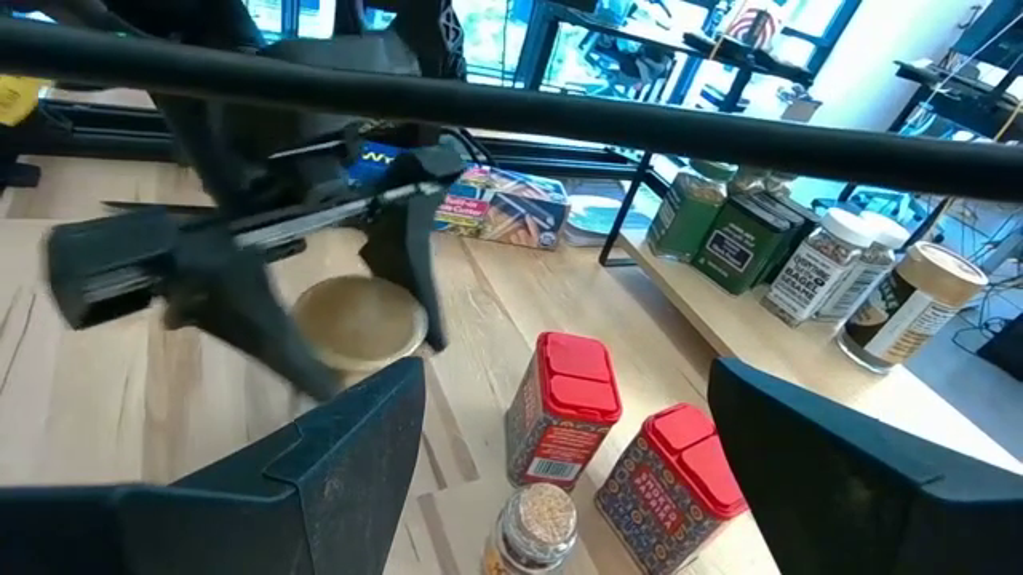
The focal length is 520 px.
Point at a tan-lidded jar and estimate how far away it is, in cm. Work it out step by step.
Position in the image: (918, 297)
Edge pixels: (883, 282), (934, 332)
Size in the image = √((934 − 883)² + (332 − 282)²) = 71 px
Physical size ≈ 5.8 cm
Distance from the camera = focal length × physical size ÷ size in the image = 520 × 5.8 ÷ 71 = 42.5 cm
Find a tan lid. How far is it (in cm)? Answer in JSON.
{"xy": [932, 269], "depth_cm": 42.0}
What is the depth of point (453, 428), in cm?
34.9
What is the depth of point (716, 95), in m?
3.503
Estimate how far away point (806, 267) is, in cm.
46.9
